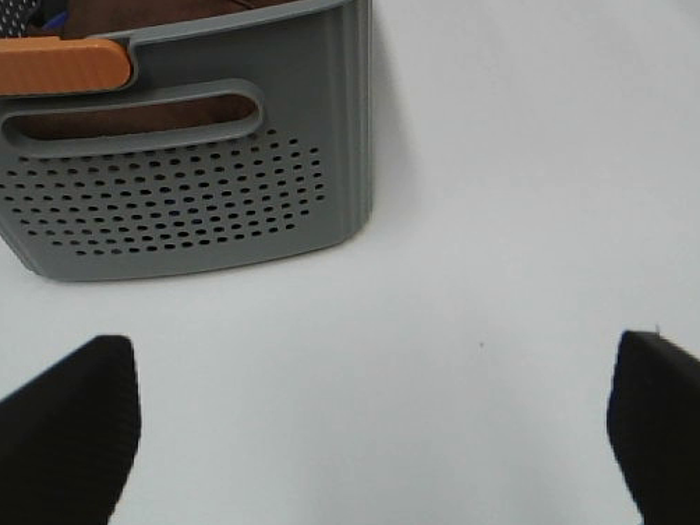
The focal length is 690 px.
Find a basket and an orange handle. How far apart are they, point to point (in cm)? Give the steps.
Basket: pixel (181, 197), depth ≈ 37.6 cm
Orange handle: pixel (28, 67), depth ≈ 28.6 cm
Gap across the image ≈ 6.5 cm
Depth gap = 37.6 − 28.6 = 9.0 cm
Distance = √(gap across the image² + depth gap²) = √(6.5² + 9.0²) = 11.1 cm
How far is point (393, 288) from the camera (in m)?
0.428
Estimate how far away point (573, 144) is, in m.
0.506
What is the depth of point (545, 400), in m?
0.378
